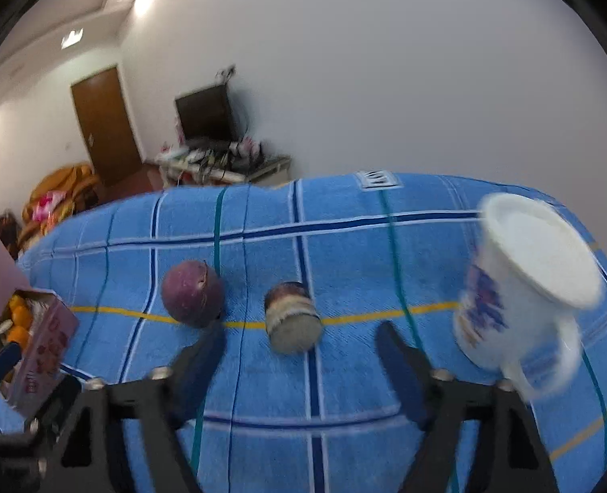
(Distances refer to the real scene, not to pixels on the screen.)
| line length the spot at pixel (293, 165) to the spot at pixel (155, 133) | 247.8 centimeters. |
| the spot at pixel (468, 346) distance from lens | 13.5 centimeters. |
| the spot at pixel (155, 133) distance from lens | 264.0 centimeters. |
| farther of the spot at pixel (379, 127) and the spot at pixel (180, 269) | The spot at pixel (379, 127). |
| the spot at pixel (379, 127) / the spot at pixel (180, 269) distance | 108.5 centimeters. |
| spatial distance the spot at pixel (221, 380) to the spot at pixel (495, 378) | 20.2 centimeters. |
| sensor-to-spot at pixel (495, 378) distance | 11.9 centimeters. |
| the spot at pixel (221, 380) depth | 14.7 centimeters. |
